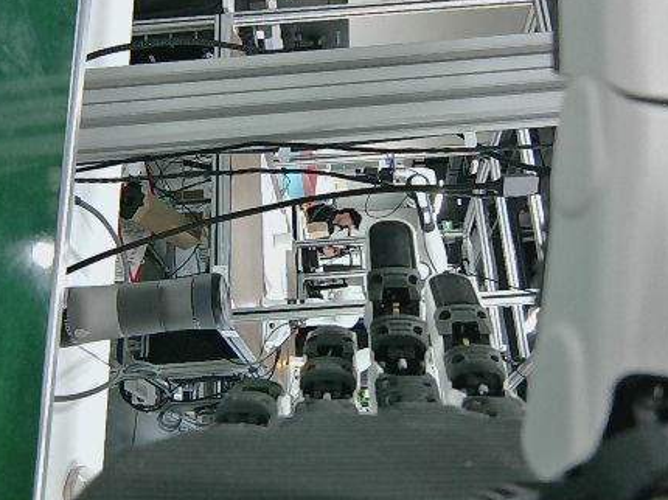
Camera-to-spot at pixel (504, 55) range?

Roughly 49.5 centimetres

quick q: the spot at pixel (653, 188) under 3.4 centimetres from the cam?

Nope

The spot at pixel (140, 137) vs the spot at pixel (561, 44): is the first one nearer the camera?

Nope

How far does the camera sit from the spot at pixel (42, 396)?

Roughly 29.0 centimetres

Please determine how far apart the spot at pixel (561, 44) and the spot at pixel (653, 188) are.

Roughly 2.2 centimetres

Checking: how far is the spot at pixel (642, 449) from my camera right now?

Roughly 7.1 centimetres

